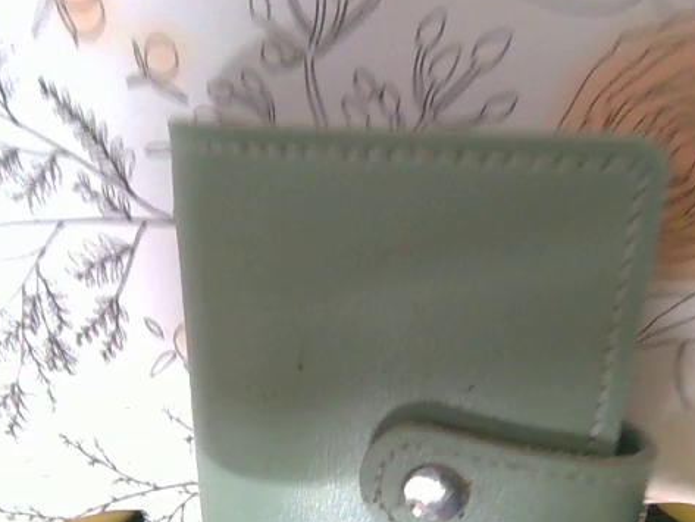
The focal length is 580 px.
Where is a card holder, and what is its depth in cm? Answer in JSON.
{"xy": [401, 387], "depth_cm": 8.6}
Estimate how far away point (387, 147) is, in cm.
7.7
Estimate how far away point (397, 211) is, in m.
0.078
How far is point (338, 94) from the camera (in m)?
0.095
